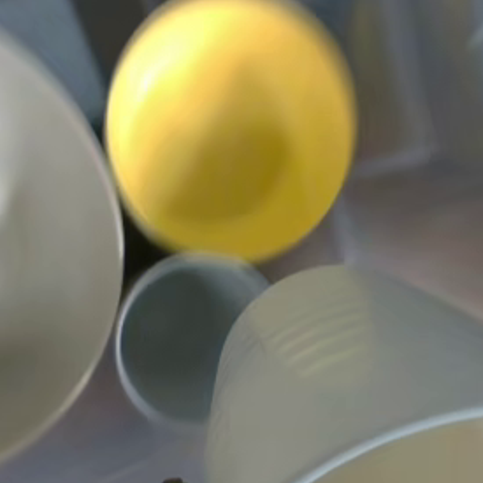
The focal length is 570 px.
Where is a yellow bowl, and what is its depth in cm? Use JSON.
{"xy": [232, 100], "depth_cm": 29.7}
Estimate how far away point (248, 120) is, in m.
0.30
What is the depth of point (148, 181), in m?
0.30
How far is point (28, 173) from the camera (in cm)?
26.5
